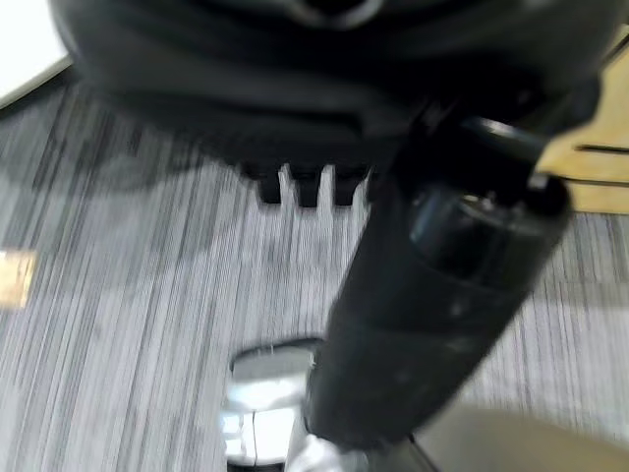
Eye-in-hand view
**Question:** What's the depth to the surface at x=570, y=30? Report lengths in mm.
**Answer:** Approx. 37 millimetres.

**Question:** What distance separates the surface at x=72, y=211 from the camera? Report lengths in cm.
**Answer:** Approx. 65.3 centimetres.

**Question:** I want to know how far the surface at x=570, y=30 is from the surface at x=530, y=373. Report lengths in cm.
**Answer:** Approx. 72.6 centimetres.

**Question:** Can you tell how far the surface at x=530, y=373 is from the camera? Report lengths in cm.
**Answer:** Approx. 59.8 centimetres.

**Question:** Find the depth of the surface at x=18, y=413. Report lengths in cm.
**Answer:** Approx. 55.5 centimetres.

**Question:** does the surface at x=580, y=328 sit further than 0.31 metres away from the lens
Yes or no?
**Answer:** Yes.

